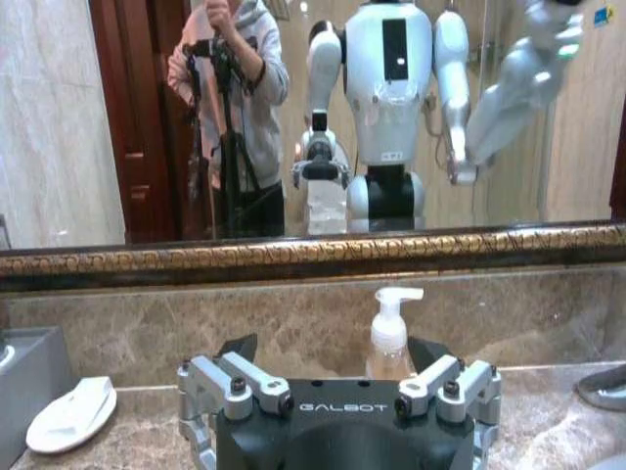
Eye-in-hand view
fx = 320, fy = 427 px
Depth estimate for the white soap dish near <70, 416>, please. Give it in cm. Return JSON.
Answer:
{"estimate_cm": 38.8}
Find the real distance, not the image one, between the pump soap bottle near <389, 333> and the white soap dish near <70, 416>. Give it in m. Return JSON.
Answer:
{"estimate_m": 0.396}
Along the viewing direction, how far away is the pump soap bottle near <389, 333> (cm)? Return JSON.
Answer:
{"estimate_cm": 33.2}
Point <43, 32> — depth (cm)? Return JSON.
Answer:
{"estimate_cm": 71.6}
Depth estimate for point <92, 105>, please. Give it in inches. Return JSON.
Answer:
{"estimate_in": 33.5}
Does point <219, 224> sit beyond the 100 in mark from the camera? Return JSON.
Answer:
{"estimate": false}
